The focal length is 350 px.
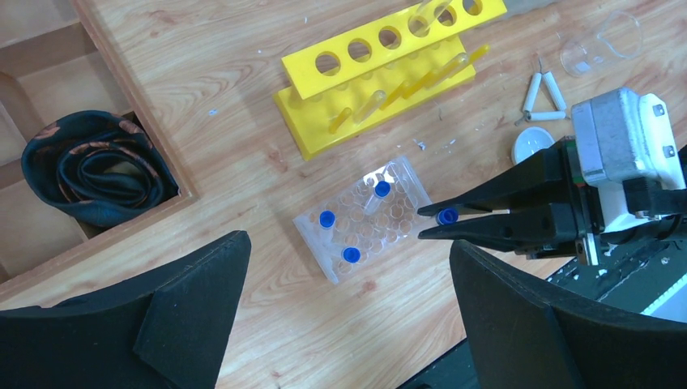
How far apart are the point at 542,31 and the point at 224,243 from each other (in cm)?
51.6

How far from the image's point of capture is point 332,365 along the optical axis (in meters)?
0.370

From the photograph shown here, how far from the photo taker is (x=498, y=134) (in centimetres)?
43.8

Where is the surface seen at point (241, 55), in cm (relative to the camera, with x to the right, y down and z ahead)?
(-11.4, -15.0, 36.6)

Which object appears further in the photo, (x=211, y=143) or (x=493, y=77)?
(x=493, y=77)

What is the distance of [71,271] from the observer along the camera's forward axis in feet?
1.038

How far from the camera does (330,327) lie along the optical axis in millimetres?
373

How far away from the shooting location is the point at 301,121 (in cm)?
36.3

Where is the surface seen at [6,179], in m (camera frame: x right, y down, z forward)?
(-0.291, -0.016, 0.293)

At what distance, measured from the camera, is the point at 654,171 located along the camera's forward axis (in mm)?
149

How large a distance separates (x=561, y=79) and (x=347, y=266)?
15.11 inches

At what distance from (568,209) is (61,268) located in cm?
39.1

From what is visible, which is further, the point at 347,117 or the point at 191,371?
the point at 347,117

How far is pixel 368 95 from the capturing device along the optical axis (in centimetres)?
38.3

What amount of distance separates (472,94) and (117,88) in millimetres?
389

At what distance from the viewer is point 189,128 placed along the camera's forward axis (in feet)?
1.145

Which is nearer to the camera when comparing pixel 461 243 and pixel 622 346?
pixel 622 346

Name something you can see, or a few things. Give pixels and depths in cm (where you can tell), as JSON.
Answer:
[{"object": "yellow rack", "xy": [300, 121], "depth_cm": 36.3}, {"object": "blue-capped tube", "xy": [446, 215], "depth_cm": 28.2}, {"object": "white bowl", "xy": [529, 146]}]
